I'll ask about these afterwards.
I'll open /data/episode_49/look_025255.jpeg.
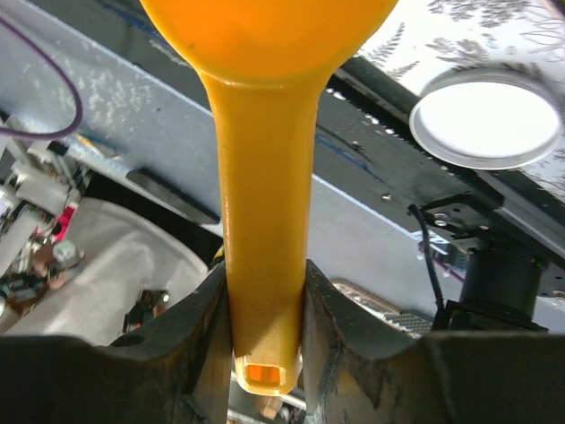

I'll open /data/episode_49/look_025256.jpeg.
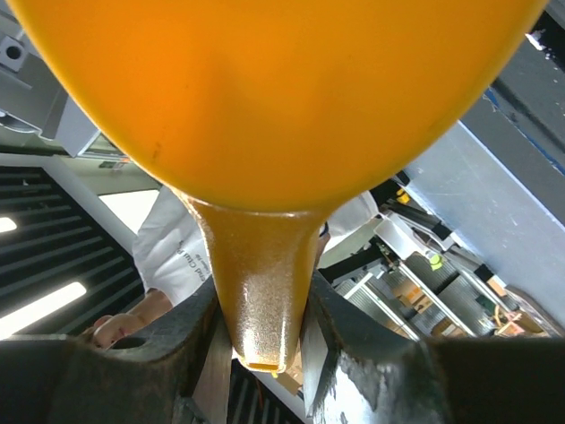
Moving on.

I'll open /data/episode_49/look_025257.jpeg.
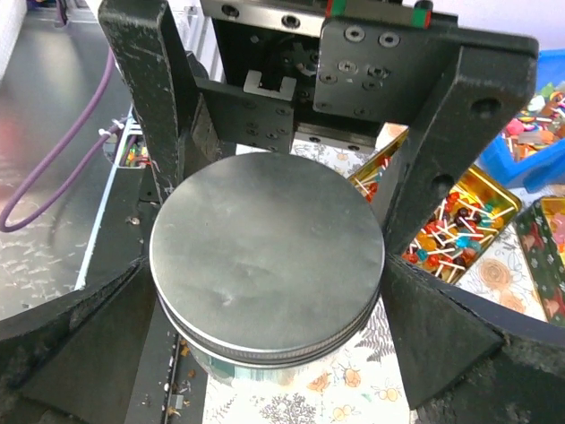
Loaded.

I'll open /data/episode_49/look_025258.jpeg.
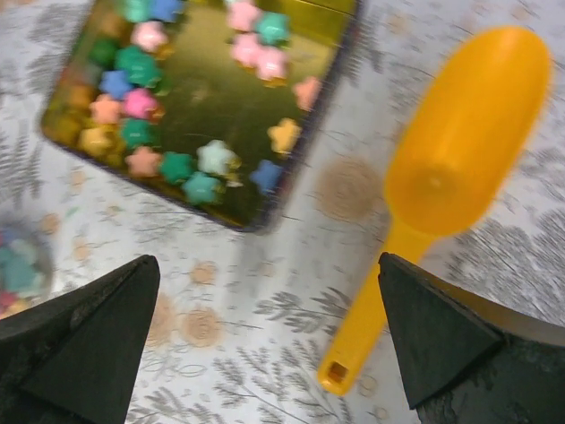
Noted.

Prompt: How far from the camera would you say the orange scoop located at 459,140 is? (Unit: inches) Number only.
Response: 8.9

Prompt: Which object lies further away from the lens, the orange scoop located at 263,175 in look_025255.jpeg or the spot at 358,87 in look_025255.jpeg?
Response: spot at 358,87 in look_025255.jpeg

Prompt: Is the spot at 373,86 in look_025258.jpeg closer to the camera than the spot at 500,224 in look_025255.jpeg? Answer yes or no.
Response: Yes.

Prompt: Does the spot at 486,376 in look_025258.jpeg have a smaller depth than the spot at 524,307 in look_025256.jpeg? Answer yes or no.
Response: Yes.

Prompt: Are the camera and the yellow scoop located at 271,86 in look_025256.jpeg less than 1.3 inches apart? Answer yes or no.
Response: No.

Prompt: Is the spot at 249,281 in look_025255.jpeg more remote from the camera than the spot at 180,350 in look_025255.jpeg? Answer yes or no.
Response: Yes.

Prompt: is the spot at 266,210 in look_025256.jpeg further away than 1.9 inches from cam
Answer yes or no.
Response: Yes.

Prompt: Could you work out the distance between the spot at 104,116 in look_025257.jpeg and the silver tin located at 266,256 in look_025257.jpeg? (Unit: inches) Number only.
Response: 21.2

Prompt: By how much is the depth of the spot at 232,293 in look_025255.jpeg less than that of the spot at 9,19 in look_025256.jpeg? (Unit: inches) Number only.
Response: 21.4

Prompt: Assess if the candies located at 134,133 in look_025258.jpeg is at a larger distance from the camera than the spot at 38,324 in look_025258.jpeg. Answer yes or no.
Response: Yes.

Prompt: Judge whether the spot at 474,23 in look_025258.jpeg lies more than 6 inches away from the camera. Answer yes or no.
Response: Yes.

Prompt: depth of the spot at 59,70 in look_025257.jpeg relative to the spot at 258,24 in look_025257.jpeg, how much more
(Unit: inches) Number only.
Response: 19.1

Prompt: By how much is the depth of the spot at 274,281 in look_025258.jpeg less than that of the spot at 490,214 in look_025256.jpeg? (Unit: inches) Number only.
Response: 6.7

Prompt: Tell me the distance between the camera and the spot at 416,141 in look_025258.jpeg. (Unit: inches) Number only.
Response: 8.9

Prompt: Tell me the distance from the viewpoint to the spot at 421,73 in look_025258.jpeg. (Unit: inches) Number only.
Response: 10.5

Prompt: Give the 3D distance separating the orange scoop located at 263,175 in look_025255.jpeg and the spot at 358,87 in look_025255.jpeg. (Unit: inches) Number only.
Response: 8.9

